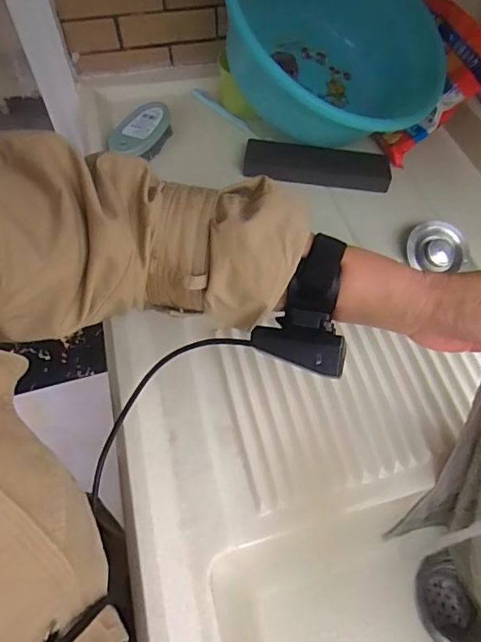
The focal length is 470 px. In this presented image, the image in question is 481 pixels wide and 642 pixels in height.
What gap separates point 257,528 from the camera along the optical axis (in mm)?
427

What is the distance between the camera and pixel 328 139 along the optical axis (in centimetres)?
60.0

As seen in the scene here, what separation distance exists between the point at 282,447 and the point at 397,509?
18.3 centimetres

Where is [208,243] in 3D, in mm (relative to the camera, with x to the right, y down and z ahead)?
(-21, -54, 321)

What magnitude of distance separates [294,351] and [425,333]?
0.315 ft

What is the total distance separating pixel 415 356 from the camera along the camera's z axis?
50.9 centimetres

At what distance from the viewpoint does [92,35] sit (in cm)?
67.5

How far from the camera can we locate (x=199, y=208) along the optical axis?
330 mm

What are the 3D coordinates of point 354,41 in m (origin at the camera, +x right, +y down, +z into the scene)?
(0.168, -0.414, 0.649)

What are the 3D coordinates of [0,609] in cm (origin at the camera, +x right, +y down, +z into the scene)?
(-9.6, 11.6, 21.5)

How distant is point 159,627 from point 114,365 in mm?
221

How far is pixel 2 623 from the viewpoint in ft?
0.71

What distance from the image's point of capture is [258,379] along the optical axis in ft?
1.62

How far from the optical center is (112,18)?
66.0cm

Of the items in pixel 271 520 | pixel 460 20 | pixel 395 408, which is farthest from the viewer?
pixel 460 20

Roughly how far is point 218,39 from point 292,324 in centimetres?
58.5

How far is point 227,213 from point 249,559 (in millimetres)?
370

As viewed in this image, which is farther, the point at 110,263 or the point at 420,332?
the point at 420,332

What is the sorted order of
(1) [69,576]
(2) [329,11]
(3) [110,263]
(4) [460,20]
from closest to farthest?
(1) [69,576], (3) [110,263], (4) [460,20], (2) [329,11]

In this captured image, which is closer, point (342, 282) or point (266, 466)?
point (342, 282)

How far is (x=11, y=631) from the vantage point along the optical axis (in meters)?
0.22

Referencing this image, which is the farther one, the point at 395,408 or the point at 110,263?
the point at 395,408

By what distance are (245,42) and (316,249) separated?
301 millimetres
